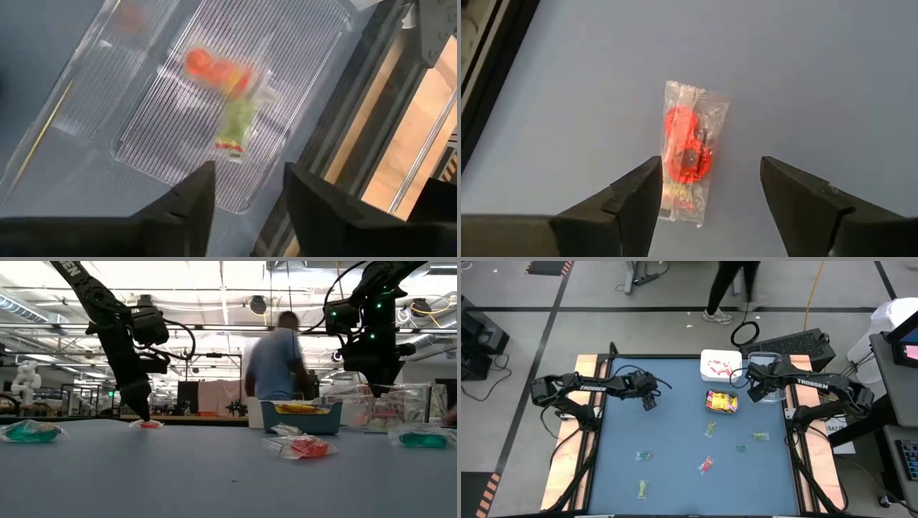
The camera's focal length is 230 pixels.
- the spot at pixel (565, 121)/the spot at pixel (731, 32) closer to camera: The spot at pixel (731, 32).
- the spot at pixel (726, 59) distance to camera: 5 in.
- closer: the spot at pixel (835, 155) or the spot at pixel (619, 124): The spot at pixel (835, 155).
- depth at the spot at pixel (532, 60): 7 in.
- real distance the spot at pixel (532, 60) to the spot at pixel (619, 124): 4 in.
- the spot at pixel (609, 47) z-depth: 6 in.
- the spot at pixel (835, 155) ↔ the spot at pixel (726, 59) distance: 3 in.
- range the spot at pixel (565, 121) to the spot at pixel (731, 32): 5 in.
